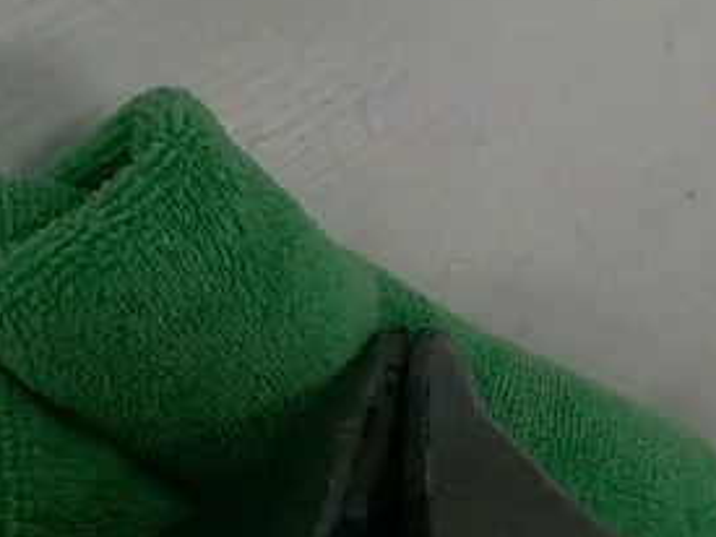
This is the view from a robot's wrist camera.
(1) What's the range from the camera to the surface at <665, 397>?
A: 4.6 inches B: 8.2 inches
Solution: B
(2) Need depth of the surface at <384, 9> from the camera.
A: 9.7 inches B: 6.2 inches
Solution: B
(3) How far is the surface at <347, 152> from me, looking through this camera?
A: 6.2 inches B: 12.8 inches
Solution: A
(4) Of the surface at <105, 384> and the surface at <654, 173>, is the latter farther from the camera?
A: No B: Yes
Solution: B
